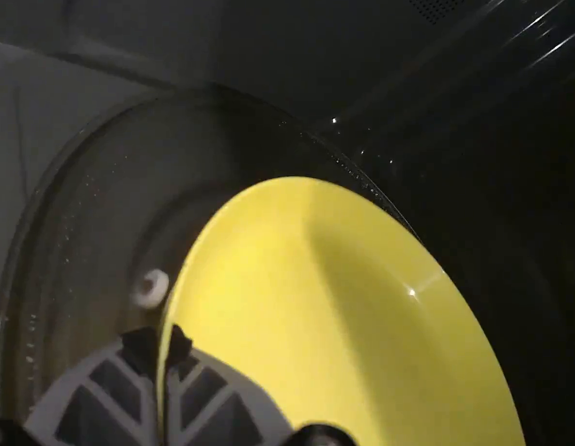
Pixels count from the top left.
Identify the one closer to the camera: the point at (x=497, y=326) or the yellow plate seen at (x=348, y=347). The yellow plate seen at (x=348, y=347)
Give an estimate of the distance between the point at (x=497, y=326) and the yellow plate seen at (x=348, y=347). ~198 mm
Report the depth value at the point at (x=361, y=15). ~272 mm
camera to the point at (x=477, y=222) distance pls ~372 mm
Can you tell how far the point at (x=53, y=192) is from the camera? ~153 mm
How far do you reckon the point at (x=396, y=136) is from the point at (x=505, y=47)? ~98 mm
